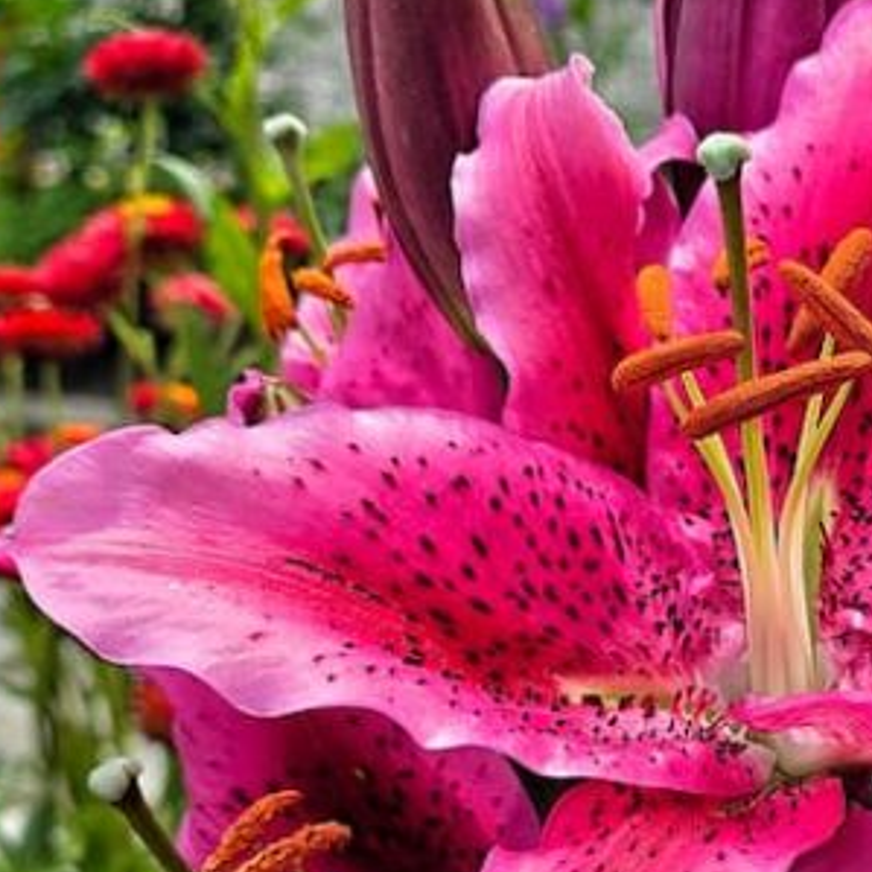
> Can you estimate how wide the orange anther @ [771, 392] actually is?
4 mm
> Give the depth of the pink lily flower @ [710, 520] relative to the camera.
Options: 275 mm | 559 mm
559 mm
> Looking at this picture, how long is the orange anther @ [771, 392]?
24 mm
